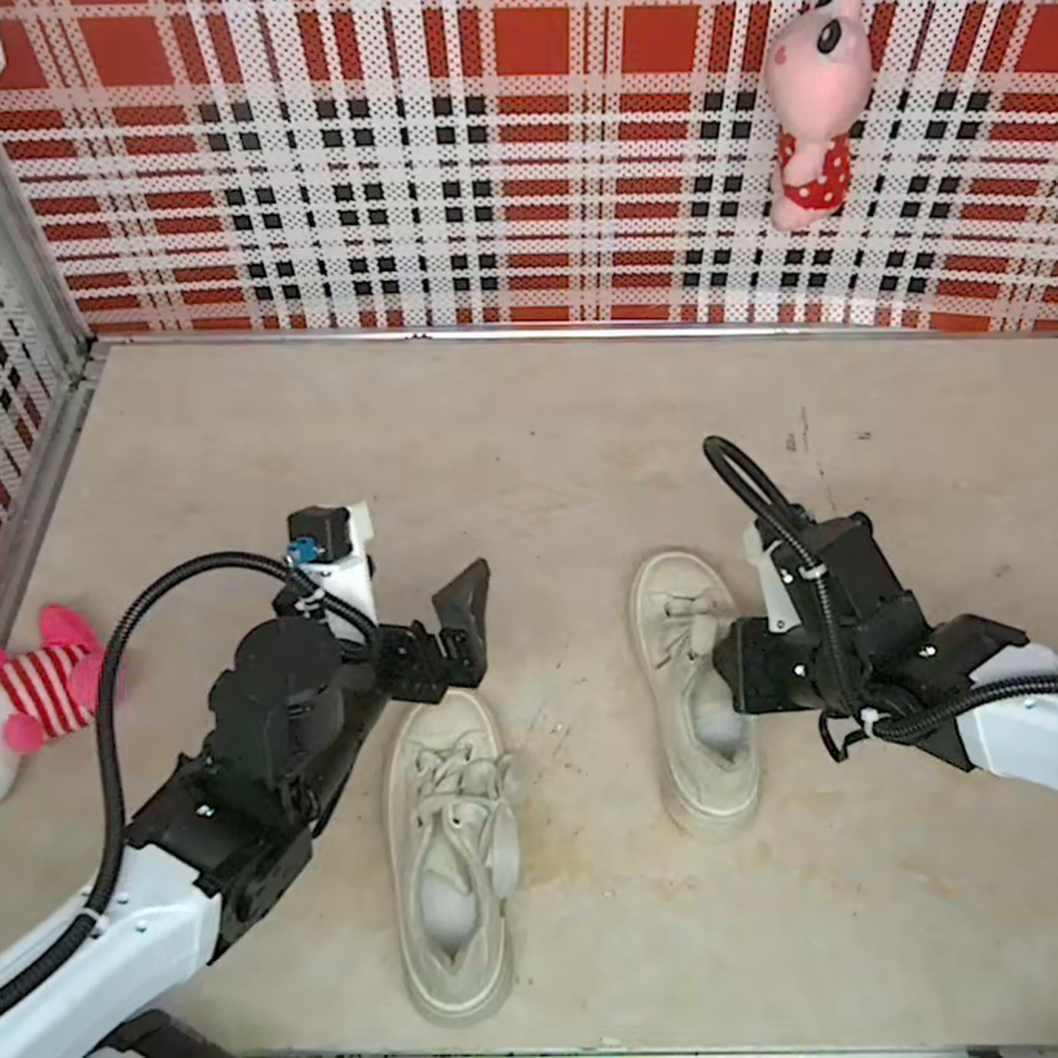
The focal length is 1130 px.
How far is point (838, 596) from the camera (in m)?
0.683
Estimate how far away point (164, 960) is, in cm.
55.0
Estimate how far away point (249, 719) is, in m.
0.585
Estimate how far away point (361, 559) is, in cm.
70.3
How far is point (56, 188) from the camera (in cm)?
112.8
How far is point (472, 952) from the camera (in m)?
0.755
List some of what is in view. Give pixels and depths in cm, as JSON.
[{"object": "pink hanging plush toy", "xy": [818, 74], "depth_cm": 92.7}]
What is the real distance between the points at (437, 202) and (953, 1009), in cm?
85.4
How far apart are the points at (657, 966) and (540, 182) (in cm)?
72.4
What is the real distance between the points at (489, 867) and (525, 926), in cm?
8.7
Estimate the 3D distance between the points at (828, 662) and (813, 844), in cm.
23.2
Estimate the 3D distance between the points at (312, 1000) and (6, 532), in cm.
59.2
